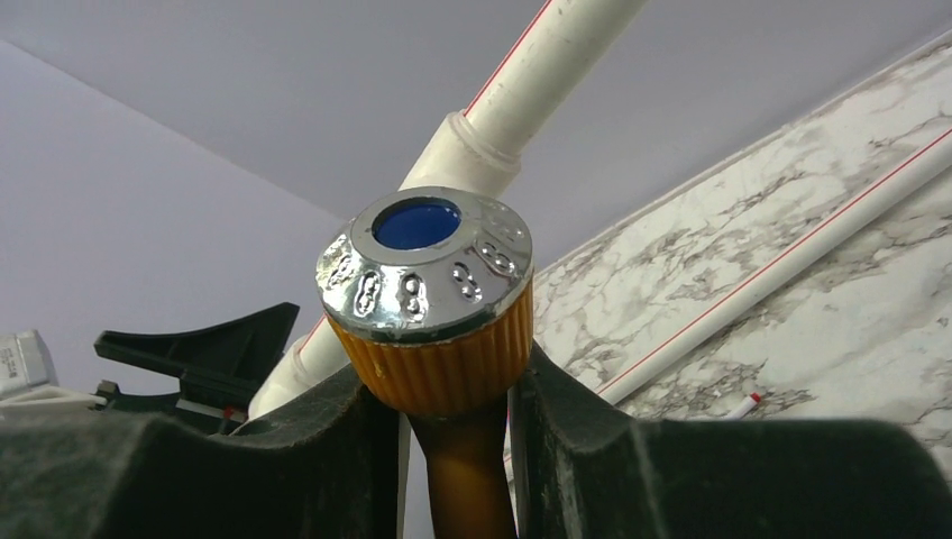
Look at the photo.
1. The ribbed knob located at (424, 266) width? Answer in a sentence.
The width across the ribbed knob located at (424, 266) works out to 3.5 cm.
